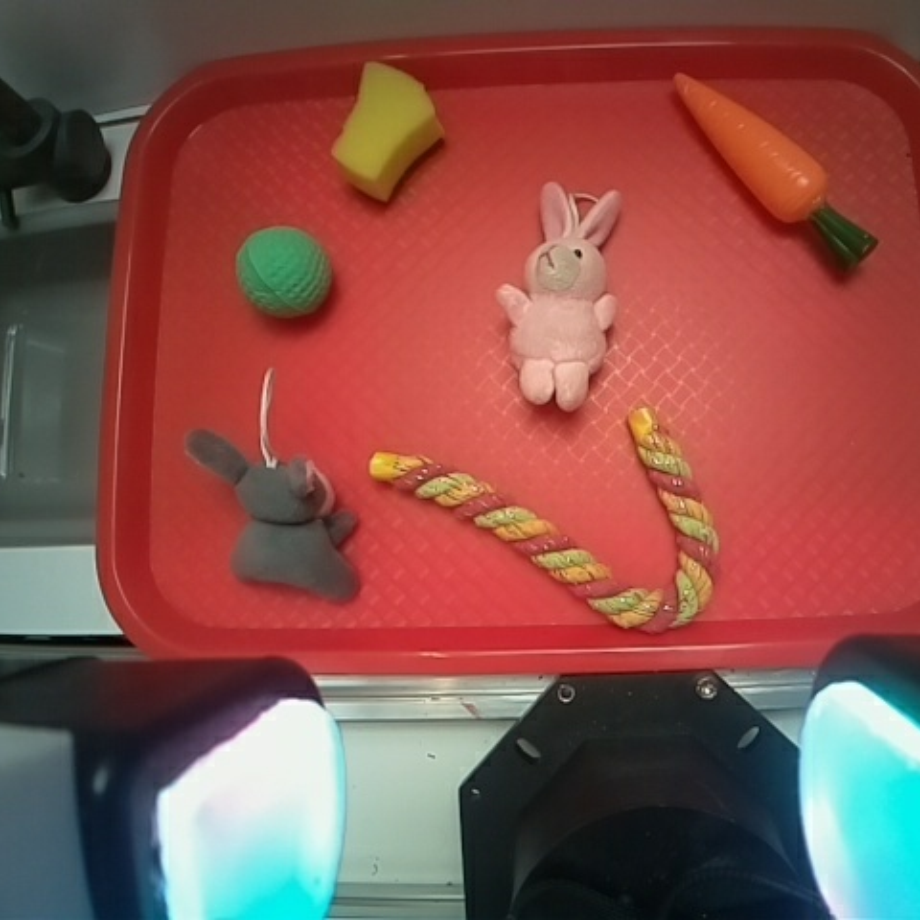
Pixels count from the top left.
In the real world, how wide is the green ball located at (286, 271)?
Roughly 4.2cm.
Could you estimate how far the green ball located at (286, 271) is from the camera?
Roughly 27.9cm.
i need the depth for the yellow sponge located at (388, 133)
Roughly 29.3cm.
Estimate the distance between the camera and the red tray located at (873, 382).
Roughly 29.6cm.
